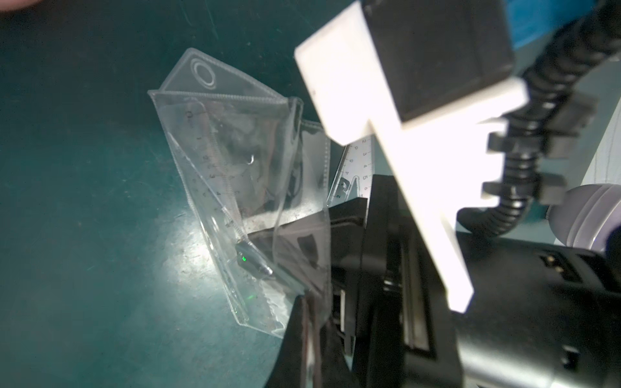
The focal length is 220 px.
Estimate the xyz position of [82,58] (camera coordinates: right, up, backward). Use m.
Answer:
(-0.098, 0.053, -0.094)

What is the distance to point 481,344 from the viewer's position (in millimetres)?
77

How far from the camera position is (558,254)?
92mm

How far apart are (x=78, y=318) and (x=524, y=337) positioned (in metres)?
0.220

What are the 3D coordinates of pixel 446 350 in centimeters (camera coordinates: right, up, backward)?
(3.7, -4.1, -5.8)

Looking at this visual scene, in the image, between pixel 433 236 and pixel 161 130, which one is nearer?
pixel 433 236

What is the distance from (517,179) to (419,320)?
0.050 meters

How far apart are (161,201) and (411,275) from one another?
132mm

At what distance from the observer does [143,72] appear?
0.340ft

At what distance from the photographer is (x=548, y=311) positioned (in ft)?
0.257

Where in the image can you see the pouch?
[235, 161]

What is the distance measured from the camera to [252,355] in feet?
0.660

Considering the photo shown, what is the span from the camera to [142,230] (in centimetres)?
12.7

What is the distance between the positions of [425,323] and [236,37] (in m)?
0.142

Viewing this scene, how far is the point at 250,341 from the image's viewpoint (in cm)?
19.4

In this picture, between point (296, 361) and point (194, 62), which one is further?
point (194, 62)

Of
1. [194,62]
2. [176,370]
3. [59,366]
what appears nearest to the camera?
[194,62]

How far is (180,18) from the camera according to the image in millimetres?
102
